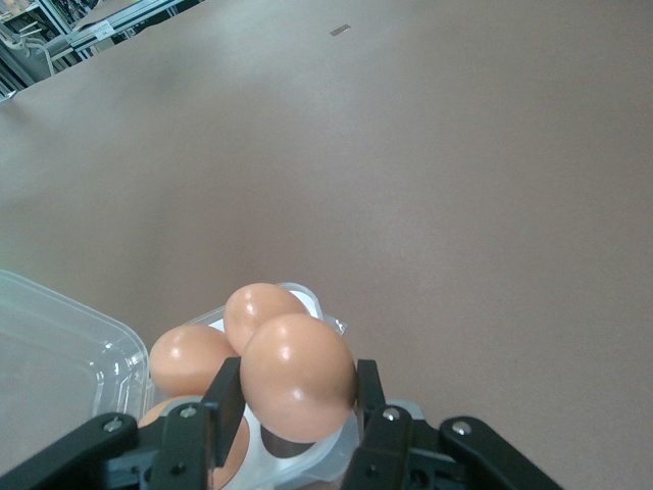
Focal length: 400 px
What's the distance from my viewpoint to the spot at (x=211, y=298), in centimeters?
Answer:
30.3 cm
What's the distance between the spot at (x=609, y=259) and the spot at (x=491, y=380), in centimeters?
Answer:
9.7 cm
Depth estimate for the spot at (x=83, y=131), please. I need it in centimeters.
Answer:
69.3 cm
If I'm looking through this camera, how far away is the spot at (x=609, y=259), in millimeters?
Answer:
217 mm
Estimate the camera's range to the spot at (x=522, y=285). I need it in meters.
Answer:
0.224 m
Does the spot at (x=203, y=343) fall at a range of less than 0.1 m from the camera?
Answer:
No
